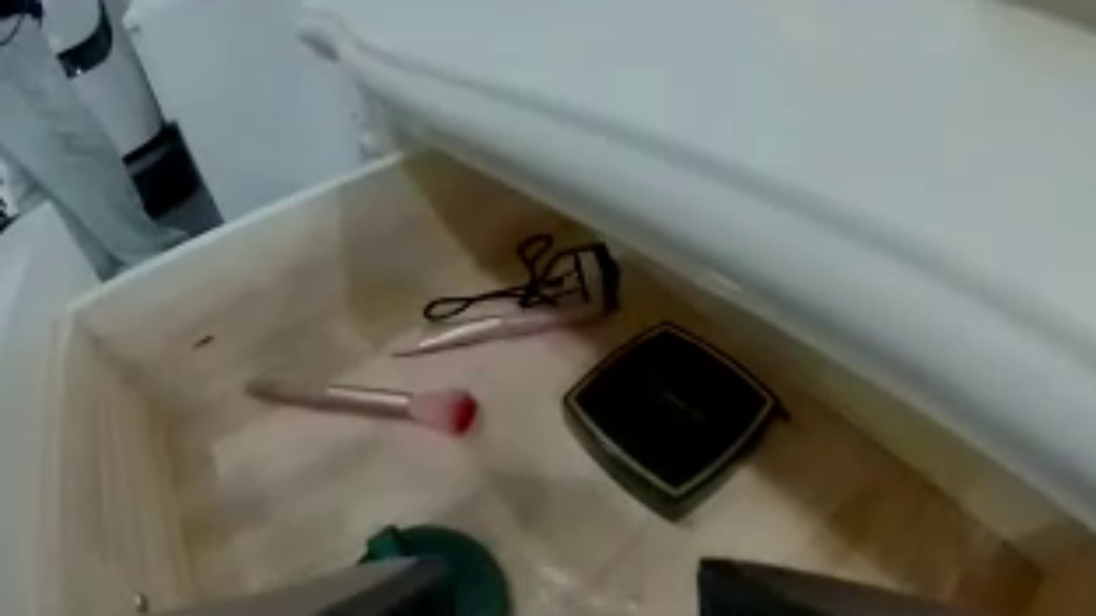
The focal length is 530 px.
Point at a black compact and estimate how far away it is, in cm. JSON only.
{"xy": [670, 411], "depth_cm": 19.6}
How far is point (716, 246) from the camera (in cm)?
9.5
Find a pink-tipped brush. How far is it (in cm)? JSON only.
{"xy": [362, 404], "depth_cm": 22.0}
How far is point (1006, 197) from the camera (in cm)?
9.0
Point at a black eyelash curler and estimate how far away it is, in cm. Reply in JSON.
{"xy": [540, 267], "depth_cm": 27.7}
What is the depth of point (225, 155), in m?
0.75
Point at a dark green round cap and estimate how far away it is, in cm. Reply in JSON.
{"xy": [481, 586], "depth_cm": 16.4}
